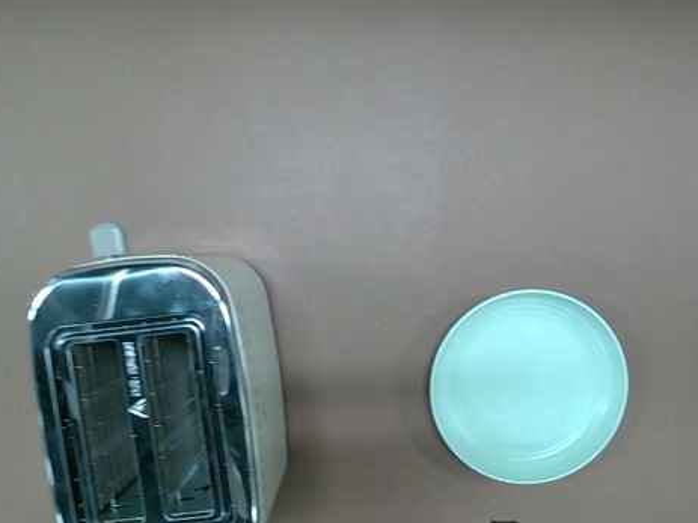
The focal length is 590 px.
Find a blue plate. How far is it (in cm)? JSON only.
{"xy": [529, 377], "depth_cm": 59.9}
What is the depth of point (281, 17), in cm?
56.9
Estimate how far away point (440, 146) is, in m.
0.582
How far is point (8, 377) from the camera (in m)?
0.606
